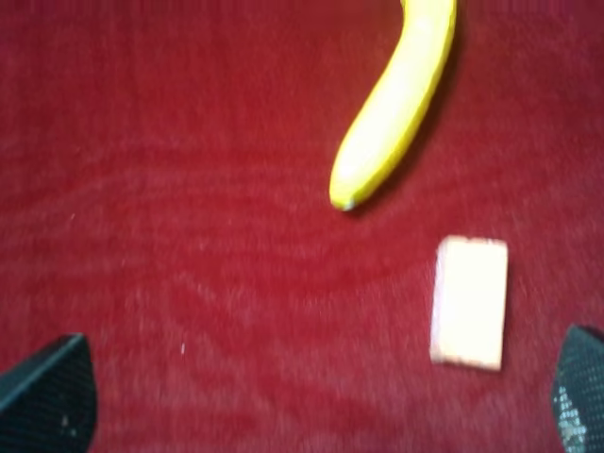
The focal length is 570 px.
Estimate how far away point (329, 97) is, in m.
0.351
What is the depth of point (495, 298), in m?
0.296
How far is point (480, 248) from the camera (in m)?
0.299
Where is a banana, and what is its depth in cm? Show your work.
Pixel: (382, 131)
Endpoints: (371, 93), (424, 116)
Size in the image = √((424 − 371)² + (116 − 93)²) = 58 px
Actual size ≈ 3.2 cm
Depth = focal length × actual size ÷ size in the image = 570 × 3.2 ÷ 58 = 31.4 cm
